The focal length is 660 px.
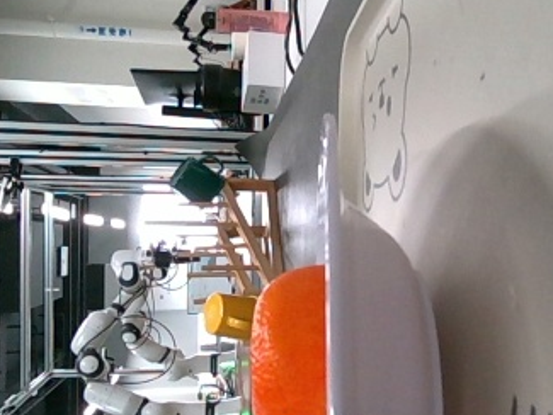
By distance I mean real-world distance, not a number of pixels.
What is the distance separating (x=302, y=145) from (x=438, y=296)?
542 mm

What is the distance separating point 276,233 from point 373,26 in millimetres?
695

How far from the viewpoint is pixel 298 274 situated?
0.232m

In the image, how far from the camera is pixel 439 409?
172 mm

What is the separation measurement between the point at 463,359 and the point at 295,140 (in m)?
0.645

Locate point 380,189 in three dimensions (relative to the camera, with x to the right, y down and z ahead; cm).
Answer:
(5.7, -1.0, 35.9)

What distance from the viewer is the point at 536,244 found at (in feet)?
0.558

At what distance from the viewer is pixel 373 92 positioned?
0.384 m

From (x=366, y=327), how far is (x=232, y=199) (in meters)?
0.974

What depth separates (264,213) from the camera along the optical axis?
1.164 metres

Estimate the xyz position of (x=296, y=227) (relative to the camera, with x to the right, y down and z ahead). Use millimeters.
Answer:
(27, 24, 803)

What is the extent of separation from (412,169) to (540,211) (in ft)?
0.427

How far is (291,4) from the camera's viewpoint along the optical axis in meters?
0.924

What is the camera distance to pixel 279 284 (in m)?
0.228

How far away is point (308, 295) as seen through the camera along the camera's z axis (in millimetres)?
218

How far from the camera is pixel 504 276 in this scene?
19.0 centimetres

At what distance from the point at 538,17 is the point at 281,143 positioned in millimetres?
874

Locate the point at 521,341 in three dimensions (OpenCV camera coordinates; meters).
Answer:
(0.069, 0.038, 0.177)
